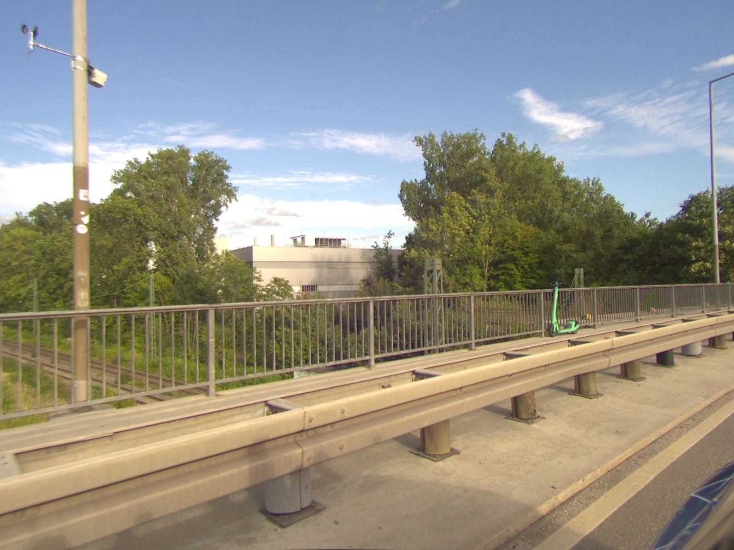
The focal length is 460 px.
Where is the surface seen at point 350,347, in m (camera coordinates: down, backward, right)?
(6.22, -40.50, -1.52)

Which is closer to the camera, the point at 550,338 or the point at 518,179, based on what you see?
the point at 550,338

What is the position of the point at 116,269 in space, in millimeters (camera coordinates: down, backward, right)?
(-792, -69552, -39449)

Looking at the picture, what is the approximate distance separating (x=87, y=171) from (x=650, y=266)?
192 feet

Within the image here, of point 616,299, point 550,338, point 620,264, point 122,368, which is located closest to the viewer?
point 550,338

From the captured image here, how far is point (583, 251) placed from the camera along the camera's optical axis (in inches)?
1991

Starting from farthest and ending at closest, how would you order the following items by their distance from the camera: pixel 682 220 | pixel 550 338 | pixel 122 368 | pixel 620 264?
pixel 122 368 > pixel 620 264 > pixel 682 220 > pixel 550 338

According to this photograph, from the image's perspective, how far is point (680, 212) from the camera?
41.3m

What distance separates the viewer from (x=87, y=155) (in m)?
4.47

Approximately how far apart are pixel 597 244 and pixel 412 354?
86.5ft

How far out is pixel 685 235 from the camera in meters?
38.7

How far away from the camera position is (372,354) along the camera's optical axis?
38751mm

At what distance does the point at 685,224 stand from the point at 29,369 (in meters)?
67.8

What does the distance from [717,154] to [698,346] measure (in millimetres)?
13766

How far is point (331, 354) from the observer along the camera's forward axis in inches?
1855

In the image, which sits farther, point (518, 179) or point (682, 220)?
point (518, 179)

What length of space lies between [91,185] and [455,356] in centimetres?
3176

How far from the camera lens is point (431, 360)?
122 ft

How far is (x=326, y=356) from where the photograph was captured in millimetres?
47088

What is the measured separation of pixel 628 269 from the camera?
4634cm

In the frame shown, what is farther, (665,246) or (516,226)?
(516,226)

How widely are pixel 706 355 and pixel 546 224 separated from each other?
60163mm

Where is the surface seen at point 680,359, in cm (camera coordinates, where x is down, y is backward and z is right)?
(127, -748, 491)
